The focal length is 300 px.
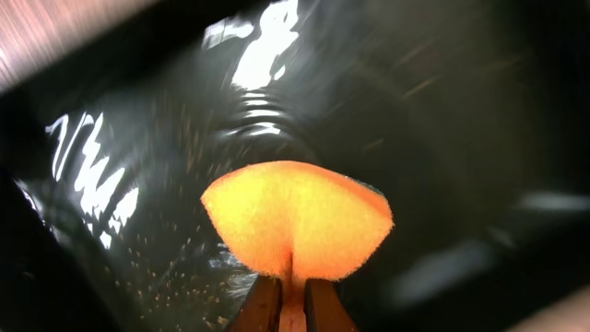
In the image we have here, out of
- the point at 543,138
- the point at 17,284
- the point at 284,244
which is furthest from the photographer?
the point at 543,138

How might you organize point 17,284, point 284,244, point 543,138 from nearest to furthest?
point 284,244, point 17,284, point 543,138

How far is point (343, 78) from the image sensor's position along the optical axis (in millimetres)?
142

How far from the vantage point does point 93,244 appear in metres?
0.148

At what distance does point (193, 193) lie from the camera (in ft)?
0.479

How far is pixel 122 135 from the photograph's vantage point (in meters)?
0.143

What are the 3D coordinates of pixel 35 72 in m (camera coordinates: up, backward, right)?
(0.044, -0.137, -0.120)

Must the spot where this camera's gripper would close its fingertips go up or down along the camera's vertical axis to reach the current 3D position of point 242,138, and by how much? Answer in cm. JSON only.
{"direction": "up", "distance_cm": 4.7}

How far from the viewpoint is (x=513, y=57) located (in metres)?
0.142

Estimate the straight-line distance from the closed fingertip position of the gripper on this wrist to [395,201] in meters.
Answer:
0.074

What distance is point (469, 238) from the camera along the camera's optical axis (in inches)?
5.89

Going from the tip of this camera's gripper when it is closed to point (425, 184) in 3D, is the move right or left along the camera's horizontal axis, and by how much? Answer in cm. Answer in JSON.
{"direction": "right", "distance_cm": 6.5}

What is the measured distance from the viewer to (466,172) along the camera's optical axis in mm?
147

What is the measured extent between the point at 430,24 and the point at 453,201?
3.39 inches

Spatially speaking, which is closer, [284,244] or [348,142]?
[284,244]

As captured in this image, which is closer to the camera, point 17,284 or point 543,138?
point 17,284

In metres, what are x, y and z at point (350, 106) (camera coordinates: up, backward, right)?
(0.029, -0.143, 0.026)

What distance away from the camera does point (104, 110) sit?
0.142m

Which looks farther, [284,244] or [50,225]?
[50,225]

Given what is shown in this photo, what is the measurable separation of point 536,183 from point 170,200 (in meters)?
0.182

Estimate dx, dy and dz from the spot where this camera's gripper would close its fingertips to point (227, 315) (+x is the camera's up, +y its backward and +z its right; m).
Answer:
(-0.042, -0.057, -0.034)

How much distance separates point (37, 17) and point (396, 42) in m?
0.170

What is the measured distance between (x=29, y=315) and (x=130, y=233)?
47 mm

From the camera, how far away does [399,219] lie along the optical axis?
14.8cm

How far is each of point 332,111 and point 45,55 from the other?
136 millimetres

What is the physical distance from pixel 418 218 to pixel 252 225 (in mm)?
100

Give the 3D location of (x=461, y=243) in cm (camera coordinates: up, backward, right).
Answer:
(-3.9, -15.0, 8.4)
